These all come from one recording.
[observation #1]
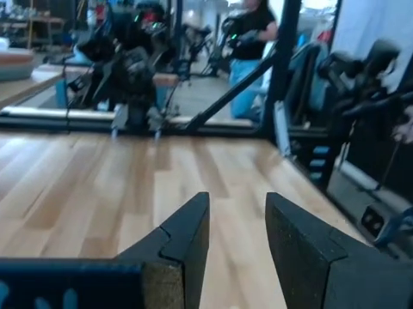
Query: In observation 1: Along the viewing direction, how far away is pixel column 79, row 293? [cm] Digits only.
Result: 3.7
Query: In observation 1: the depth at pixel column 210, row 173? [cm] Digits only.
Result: 56.6
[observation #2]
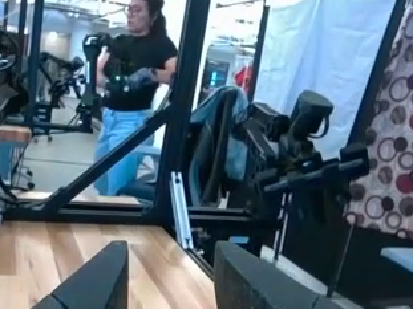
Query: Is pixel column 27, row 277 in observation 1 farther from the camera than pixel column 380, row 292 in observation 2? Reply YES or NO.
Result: NO
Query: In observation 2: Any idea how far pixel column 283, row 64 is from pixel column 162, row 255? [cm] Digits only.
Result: 225.6
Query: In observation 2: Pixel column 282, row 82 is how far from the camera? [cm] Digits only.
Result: 276.2
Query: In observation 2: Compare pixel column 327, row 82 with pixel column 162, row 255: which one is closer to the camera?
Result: pixel column 162, row 255
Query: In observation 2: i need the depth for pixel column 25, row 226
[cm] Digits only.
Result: 70.1
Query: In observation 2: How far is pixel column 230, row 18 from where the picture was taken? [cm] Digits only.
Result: 332.8
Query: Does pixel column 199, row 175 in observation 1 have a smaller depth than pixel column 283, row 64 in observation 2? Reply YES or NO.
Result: YES
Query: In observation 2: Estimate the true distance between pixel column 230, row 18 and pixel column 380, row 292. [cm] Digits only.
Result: 215.9
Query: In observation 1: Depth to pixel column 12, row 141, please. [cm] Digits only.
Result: 62.2
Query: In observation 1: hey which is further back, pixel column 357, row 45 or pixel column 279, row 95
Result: pixel column 357, row 45
